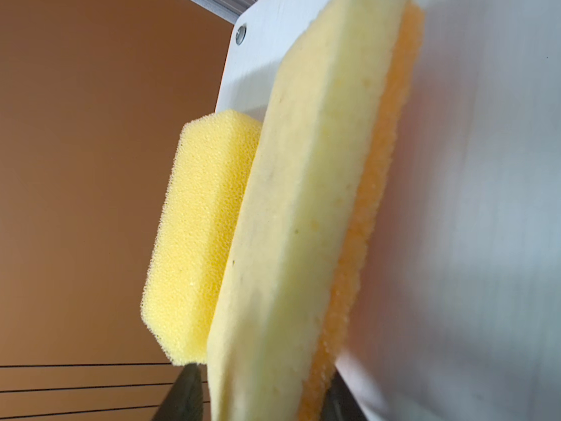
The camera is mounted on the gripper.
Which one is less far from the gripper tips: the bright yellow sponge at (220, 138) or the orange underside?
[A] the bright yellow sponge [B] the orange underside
B

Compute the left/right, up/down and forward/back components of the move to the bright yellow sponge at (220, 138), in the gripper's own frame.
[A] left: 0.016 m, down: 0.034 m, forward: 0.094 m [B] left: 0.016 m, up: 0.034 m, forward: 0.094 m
B

